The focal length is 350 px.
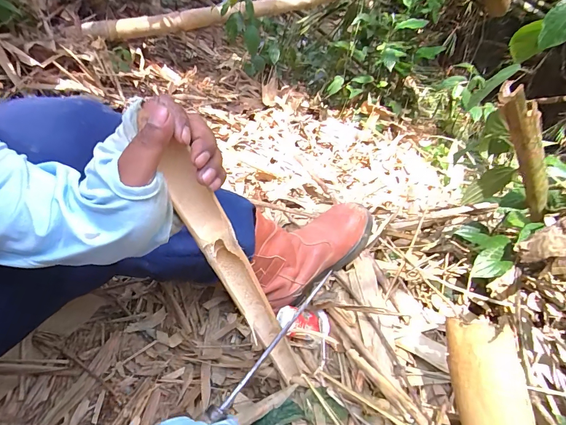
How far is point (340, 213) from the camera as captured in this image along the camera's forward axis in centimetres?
67.5

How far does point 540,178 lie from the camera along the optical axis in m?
0.502

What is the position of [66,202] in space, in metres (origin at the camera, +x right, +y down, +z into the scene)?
(-0.162, -0.007, 0.257)

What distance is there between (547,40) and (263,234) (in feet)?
1.842

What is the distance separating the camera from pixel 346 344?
0.582 meters

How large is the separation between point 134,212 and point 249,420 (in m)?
0.393

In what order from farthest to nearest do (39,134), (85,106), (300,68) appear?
(300,68), (85,106), (39,134)

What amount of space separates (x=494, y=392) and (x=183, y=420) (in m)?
0.321

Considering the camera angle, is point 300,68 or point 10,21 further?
point 300,68

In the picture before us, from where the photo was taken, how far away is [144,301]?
1.995 ft

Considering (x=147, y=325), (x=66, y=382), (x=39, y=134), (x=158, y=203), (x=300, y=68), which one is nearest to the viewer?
(x=158, y=203)

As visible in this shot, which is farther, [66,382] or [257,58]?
[257,58]

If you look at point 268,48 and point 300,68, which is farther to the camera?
point 300,68

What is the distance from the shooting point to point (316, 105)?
2.087 m

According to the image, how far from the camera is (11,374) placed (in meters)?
0.467

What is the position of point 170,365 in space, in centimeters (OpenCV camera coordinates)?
(-17.6, 24.0, 54.2)

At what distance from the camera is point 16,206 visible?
254 mm

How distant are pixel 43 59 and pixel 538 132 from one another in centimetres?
142.5

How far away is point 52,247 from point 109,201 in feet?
0.228

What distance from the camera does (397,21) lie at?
1.768 m

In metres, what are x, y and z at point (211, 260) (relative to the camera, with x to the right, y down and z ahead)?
(-0.069, 0.046, 0.332)

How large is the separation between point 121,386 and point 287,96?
132.1 cm

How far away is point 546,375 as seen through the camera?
566 mm
